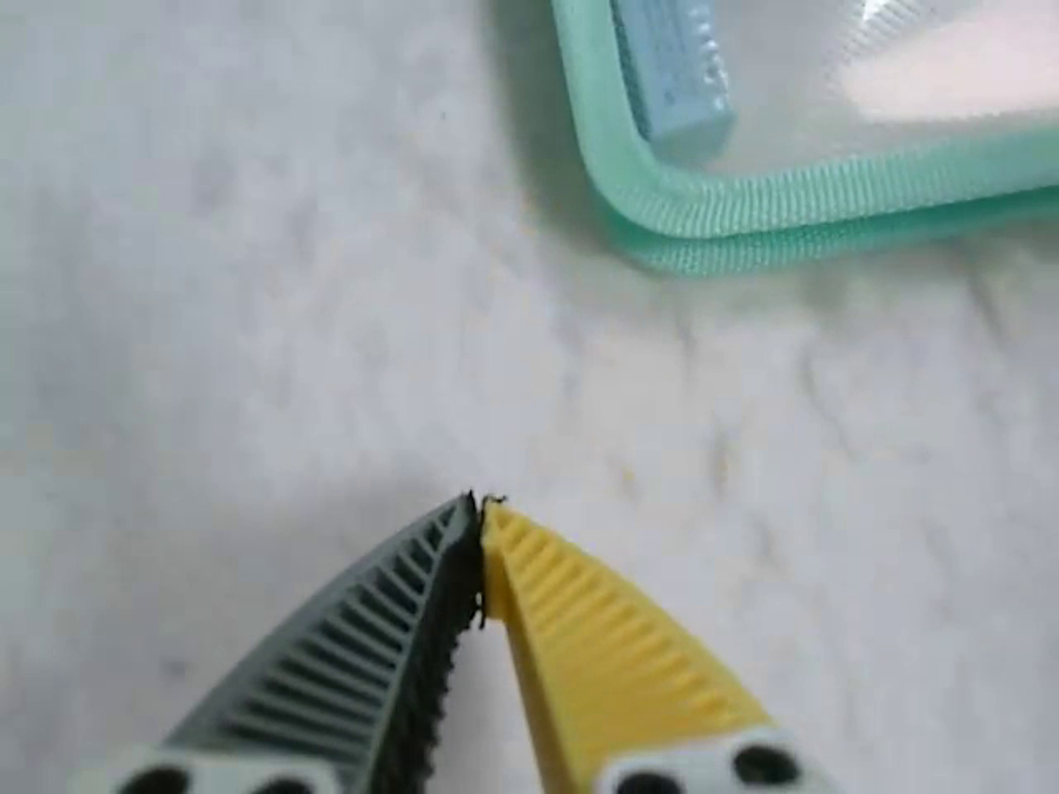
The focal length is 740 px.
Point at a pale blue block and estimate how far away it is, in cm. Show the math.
Position in the image: (670, 68)
Edges: (628, 84), (724, 68)
Size in the image = √((724 − 628)² + (84 − 68)²) = 97 px
Physical size ≈ 2.2 cm
Depth = focal length × physical size / size in the image = 740 × 2.2 / 97 = 16.8 cm
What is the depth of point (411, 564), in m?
0.114
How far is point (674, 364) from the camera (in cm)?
17.4
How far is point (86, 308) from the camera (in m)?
0.185
